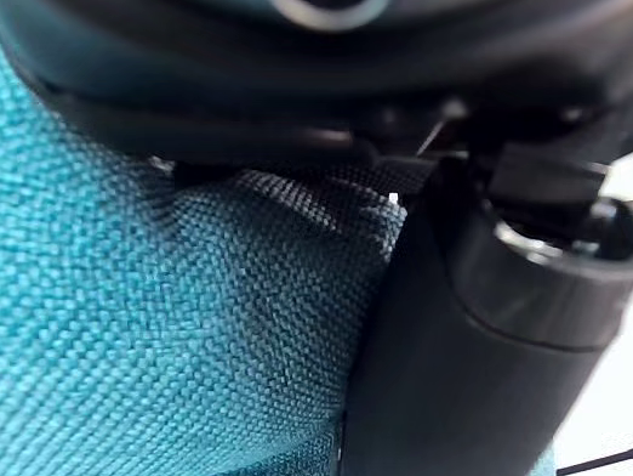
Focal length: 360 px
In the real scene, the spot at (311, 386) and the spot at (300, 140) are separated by 4.9 cm, point to point.
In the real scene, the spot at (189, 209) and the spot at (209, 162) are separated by 1.0 cm, point to point.
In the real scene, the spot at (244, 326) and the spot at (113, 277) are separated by 2.3 cm, point to point.
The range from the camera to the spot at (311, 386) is 7.4 cm.
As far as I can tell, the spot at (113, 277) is 6.4 cm from the camera.
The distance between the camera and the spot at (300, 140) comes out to 6.1 cm.
